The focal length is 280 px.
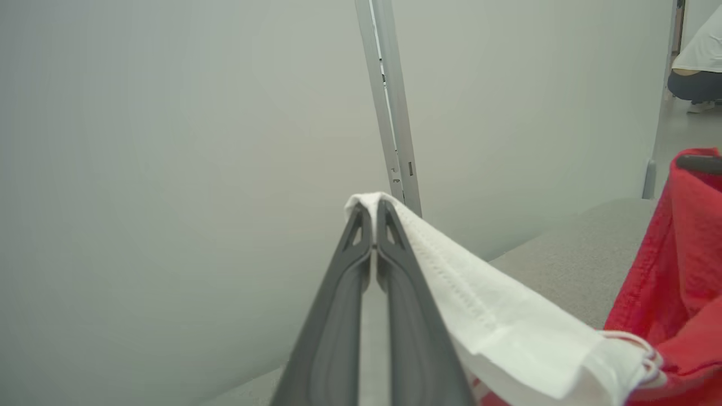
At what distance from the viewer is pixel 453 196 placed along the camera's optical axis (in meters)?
0.736

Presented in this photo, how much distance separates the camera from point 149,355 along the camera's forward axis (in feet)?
1.821

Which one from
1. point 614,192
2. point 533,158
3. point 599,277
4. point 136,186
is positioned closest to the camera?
point 599,277

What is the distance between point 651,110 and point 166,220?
5.138ft

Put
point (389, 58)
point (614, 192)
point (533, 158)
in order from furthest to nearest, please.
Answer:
1. point (614, 192)
2. point (533, 158)
3. point (389, 58)

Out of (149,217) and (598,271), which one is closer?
(598,271)

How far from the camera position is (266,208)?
1.859 feet

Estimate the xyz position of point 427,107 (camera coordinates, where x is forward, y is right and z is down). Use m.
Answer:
(0.642, 0.157, -0.204)

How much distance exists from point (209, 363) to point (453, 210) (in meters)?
0.699

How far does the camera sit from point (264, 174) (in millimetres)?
548

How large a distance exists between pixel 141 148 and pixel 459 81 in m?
0.672

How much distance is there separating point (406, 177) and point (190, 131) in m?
0.460

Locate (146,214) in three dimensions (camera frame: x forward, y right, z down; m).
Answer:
(0.491, -0.388, 0.035)

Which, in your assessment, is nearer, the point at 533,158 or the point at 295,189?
the point at 295,189

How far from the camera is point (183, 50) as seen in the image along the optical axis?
17.88 inches

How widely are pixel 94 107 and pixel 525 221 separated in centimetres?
107.6

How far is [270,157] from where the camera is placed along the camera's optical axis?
1.784 feet

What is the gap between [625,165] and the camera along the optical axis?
0.992 meters

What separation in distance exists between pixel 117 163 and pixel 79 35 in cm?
20.2

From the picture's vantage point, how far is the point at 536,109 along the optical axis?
763mm

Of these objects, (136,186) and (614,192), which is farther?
(614,192)

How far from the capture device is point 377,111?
60.0 cm

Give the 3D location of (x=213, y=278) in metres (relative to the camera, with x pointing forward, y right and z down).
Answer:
(0.564, -0.303, 0.173)
